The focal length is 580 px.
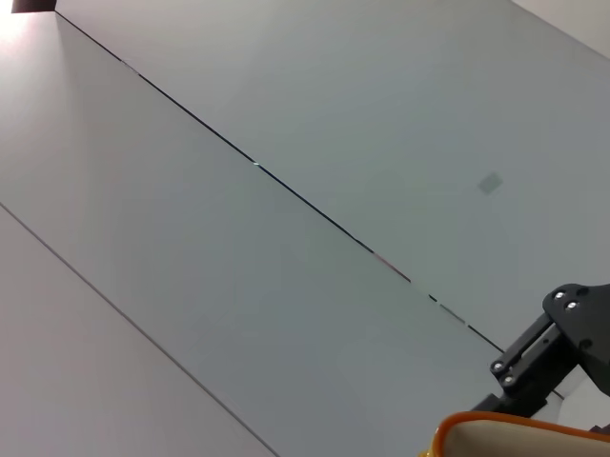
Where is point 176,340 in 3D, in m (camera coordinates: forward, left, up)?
(0.649, 0.136, -0.122)

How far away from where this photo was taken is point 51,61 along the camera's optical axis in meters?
0.89

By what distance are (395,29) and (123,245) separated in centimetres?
45.0

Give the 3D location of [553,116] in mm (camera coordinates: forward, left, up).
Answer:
(721, -313, 141)

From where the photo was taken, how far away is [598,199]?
2.347ft

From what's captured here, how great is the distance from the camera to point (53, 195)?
2.427 ft

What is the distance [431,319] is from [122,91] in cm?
56.4

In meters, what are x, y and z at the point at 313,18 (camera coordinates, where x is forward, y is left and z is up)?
(0.812, -0.020, 0.296)

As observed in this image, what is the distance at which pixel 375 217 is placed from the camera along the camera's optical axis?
0.81m

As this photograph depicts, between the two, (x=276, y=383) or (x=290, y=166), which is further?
(x=290, y=166)

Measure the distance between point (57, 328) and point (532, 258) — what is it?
0.57 m

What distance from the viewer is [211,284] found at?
71.3 centimetres

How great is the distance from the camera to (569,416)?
0.71 m

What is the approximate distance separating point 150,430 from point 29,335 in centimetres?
16.2

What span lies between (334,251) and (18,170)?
1.388ft

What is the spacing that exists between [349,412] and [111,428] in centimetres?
24.6

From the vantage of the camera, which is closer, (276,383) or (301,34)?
(276,383)

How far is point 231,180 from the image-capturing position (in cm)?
83.2

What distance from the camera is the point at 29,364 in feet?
1.90

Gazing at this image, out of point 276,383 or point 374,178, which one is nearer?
point 276,383

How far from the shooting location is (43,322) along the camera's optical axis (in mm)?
616
